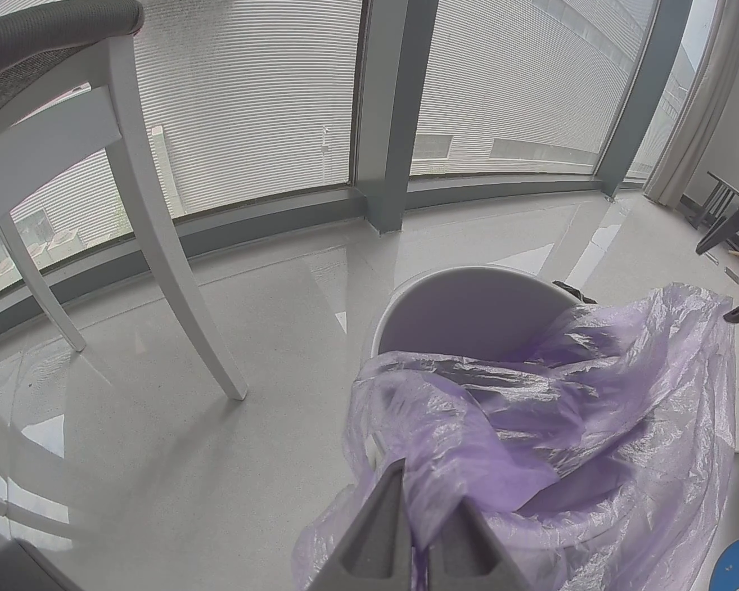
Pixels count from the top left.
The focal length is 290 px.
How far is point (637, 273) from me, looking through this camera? Looks like 721mm.
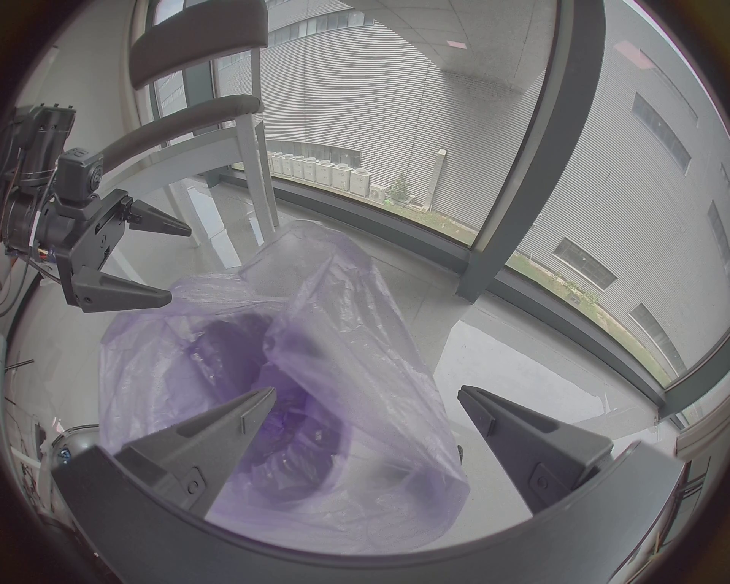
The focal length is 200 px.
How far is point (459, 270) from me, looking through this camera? Looks like 577mm.
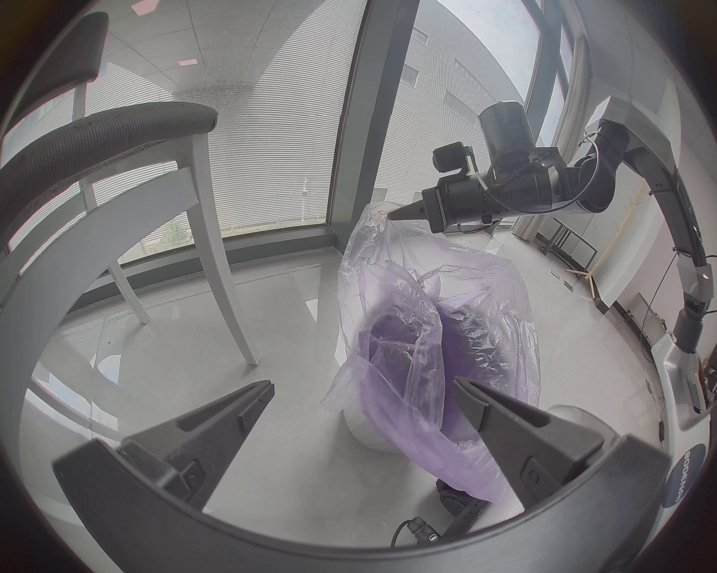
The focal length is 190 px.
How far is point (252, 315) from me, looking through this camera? Looks like 466mm.
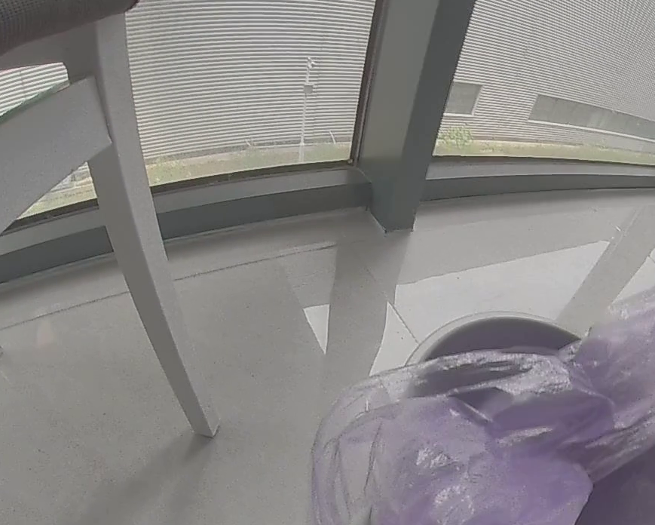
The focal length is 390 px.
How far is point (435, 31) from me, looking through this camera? Looks like 522mm.
